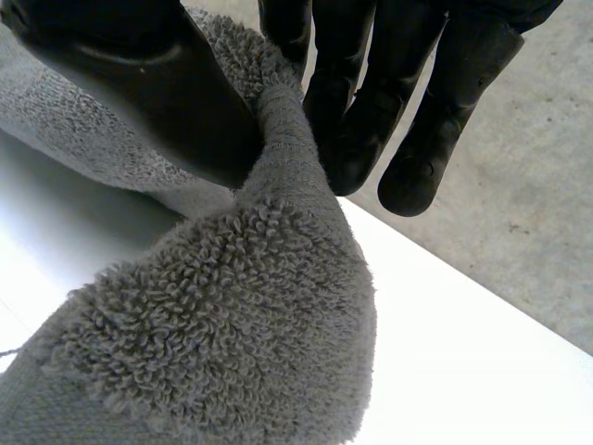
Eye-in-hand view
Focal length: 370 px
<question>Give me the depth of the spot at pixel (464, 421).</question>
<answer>0.343 m</answer>
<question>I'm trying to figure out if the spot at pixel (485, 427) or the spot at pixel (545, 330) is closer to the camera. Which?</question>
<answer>the spot at pixel (485, 427)</answer>
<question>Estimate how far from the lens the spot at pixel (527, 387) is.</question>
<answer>0.425 m</answer>
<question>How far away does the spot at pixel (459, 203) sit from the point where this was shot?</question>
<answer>0.593 m</answer>
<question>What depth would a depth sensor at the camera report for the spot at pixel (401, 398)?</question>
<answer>0.334 m</answer>
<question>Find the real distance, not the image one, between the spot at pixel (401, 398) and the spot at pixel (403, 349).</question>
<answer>0.062 m</answer>
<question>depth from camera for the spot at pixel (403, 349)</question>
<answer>0.387 m</answer>
